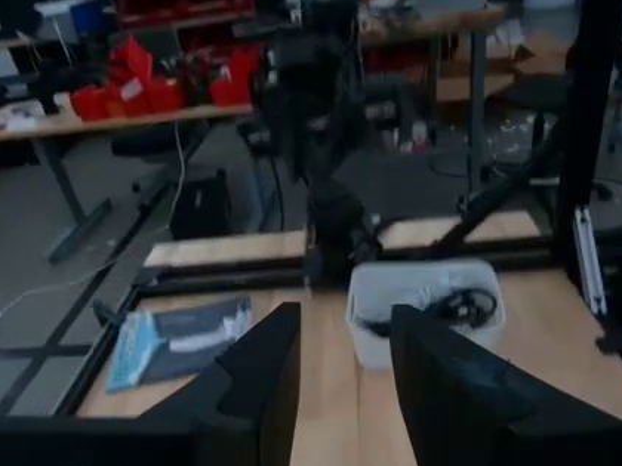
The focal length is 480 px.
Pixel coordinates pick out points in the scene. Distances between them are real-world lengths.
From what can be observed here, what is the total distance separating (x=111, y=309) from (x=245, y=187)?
8.833ft

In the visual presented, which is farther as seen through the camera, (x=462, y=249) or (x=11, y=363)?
(x=11, y=363)

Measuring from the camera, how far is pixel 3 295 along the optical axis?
9.366 ft

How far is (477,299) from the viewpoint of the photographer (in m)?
0.666

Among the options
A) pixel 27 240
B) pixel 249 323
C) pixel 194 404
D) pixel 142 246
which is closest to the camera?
pixel 194 404

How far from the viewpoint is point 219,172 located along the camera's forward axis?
11.176ft

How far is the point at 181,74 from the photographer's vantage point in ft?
7.731

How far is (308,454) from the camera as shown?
55.2 centimetres

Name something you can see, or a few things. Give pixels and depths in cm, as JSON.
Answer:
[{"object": "bin", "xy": [384, 293], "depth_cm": 68.5}, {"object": "dark coil", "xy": [462, 305], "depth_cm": 66.0}]

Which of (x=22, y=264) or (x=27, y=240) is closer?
(x=22, y=264)

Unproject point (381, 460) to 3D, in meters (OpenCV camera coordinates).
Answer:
(0.080, 0.258, 0.533)

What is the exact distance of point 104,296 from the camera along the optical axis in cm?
269.7

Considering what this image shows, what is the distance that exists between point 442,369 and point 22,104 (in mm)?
3599

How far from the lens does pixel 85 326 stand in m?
2.474

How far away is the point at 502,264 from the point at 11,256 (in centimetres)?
346.4

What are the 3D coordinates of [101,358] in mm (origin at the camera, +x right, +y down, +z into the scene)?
(-331, 199, 748)

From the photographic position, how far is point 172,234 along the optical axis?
9.772 feet

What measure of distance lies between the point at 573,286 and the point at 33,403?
85.92 inches
